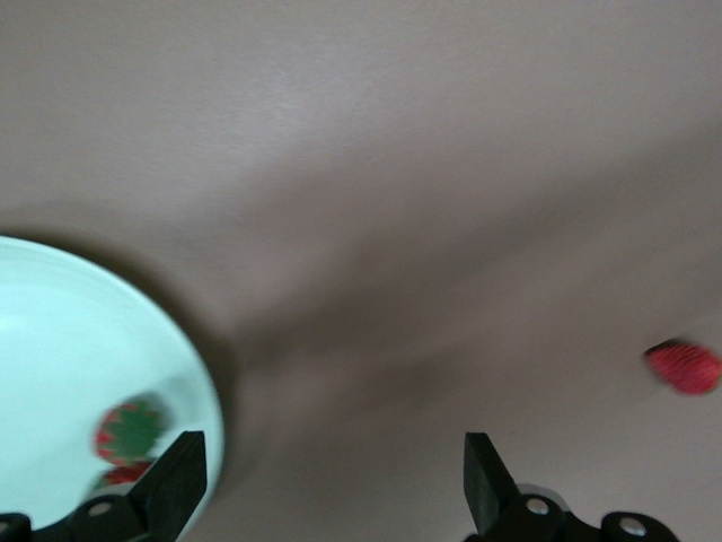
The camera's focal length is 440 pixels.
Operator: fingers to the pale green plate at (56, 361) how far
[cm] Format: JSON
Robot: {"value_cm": 16.4}
